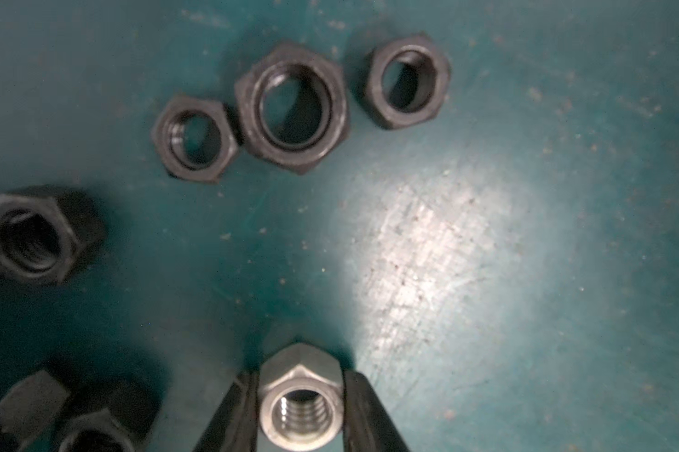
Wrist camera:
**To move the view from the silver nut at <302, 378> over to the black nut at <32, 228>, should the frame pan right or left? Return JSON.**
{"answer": "left"}

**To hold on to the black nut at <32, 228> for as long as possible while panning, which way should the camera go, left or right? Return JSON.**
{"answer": "left"}

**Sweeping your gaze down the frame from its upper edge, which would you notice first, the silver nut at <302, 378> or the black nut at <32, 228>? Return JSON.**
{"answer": "the black nut"}

